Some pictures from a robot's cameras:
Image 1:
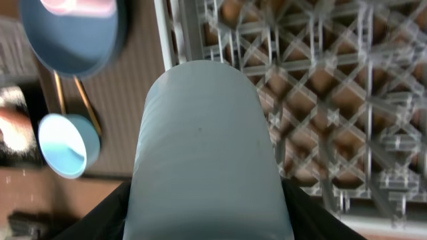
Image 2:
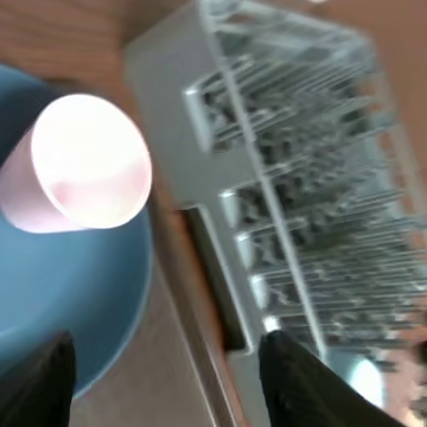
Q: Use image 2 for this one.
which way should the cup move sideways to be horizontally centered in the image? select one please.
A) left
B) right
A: B
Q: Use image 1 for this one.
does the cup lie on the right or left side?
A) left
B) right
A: A
